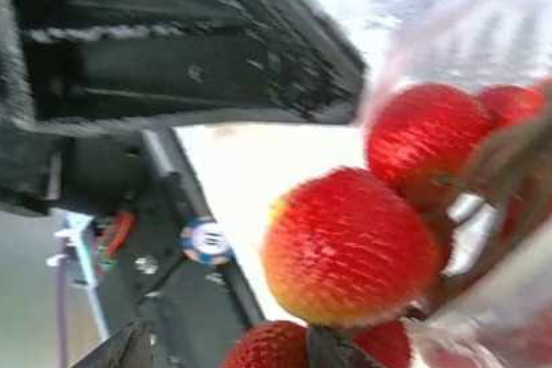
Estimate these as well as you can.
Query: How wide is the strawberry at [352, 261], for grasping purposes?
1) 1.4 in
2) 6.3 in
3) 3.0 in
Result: 1
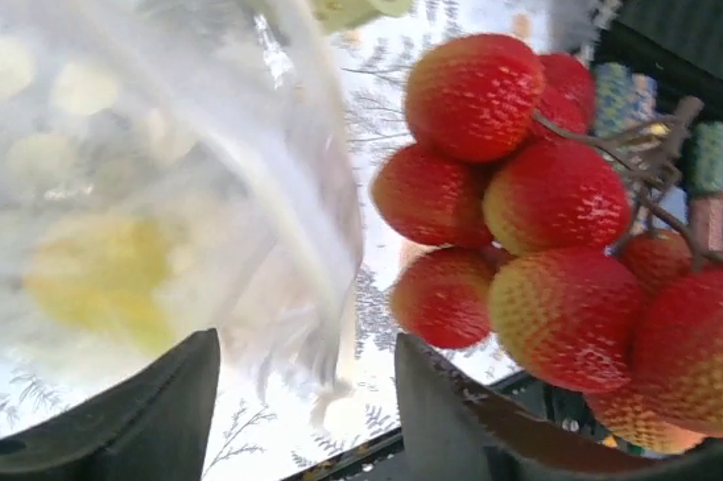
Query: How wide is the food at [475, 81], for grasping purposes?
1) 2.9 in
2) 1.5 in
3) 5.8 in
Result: 2
